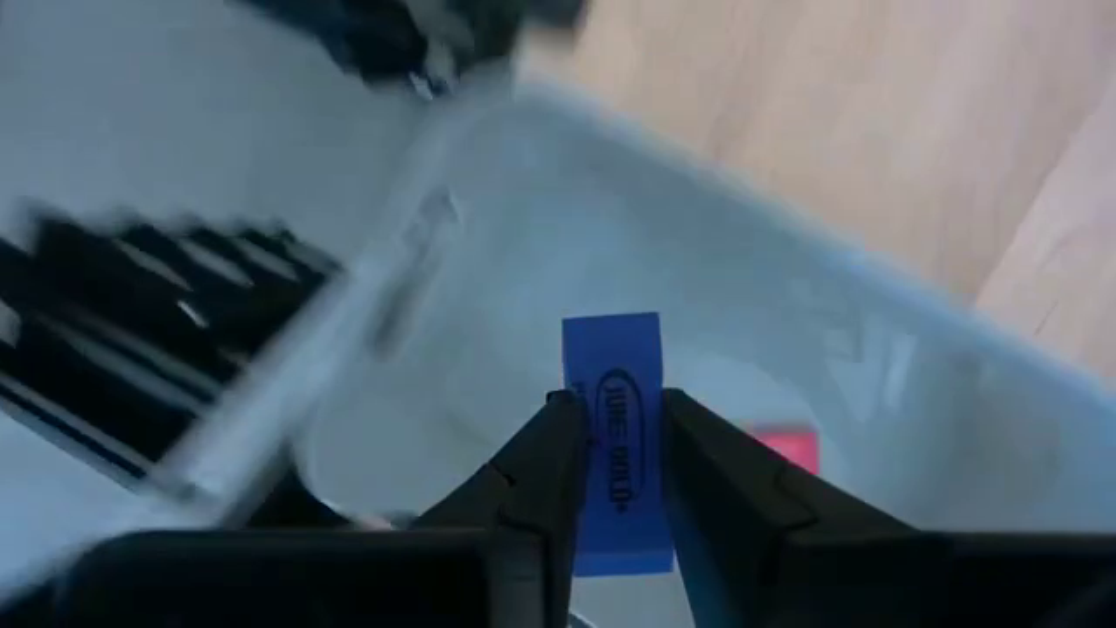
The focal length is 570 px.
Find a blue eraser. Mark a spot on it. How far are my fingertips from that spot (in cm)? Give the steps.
Where the fingertips would meet: at (615, 413), depth ≈ 10.9 cm
Blue eraser: at (611, 342), depth ≈ 10.5 cm
Forward = object depth − fingertip depth = 10.5 − 10.9 = -0.4 cm
Right of the fingertips ≈ -0.1 cm
Down from the fingertips ≈ -1.4 cm
Total distance = √(forward² + right² + down²) = √((-0.4)² + (-0.1)² + (-1.4)²) = 1.5 cm
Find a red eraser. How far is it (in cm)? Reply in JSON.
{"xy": [796, 442], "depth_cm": 20.8}
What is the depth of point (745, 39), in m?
0.19
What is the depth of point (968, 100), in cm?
18.0
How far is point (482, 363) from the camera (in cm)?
23.6
